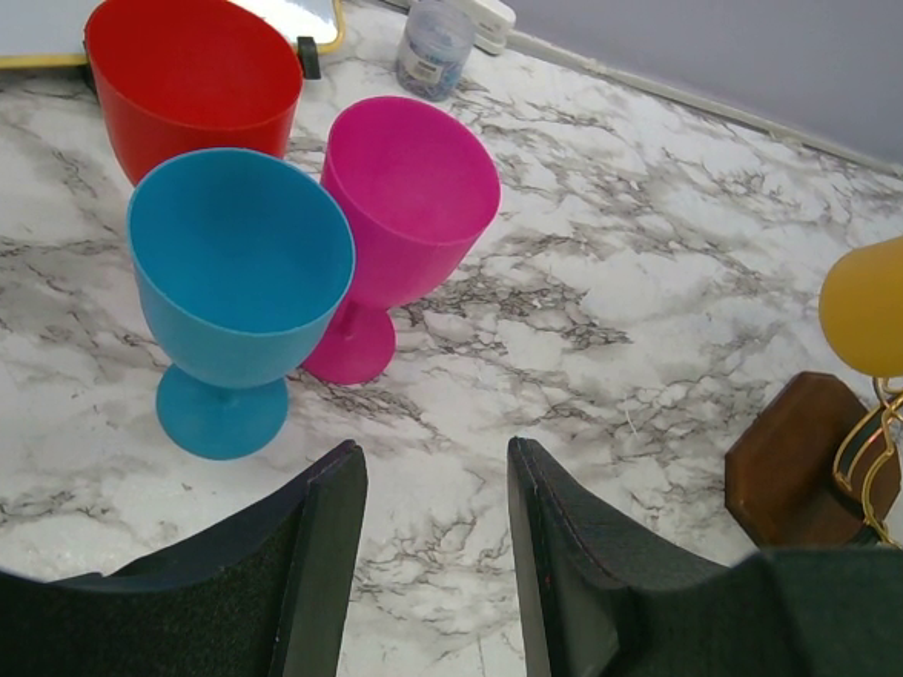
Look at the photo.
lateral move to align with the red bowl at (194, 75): 118 mm to the left
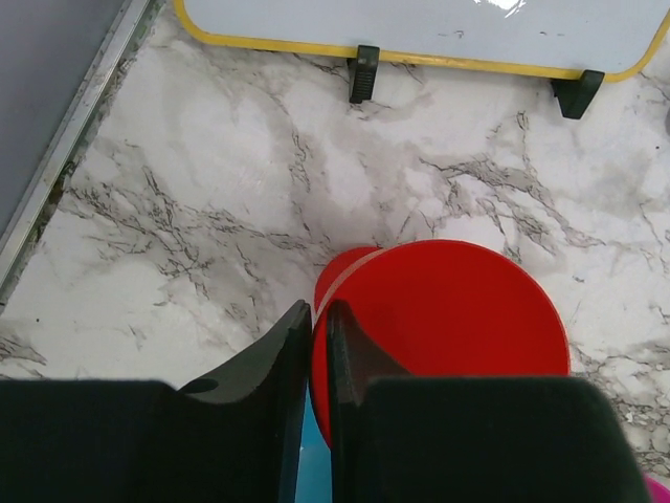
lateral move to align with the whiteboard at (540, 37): 133 mm to the right
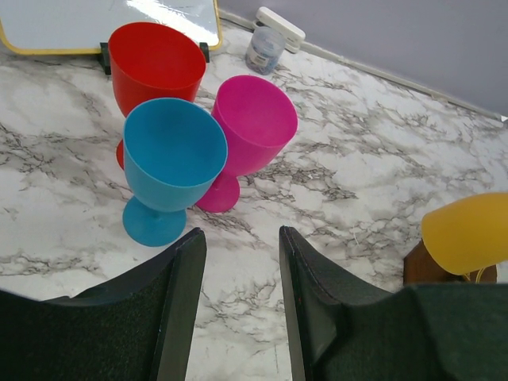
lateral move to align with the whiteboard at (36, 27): 263 mm to the left
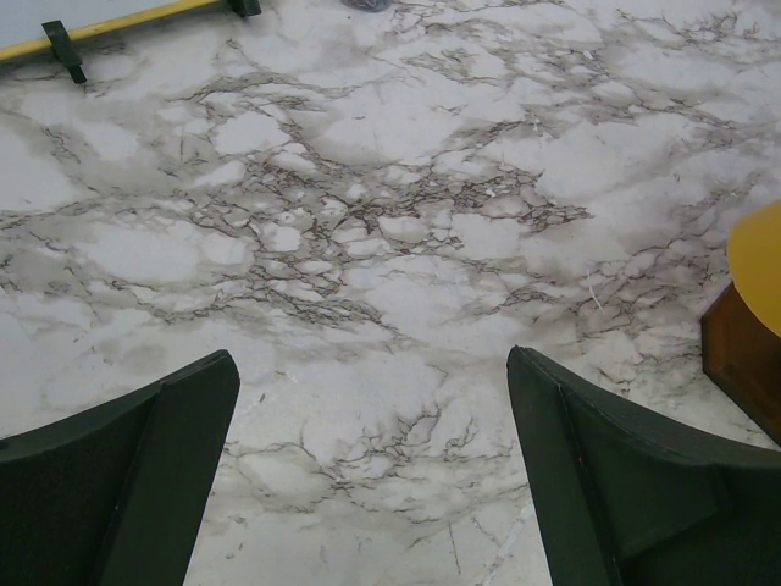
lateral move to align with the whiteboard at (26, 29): 255 mm to the left
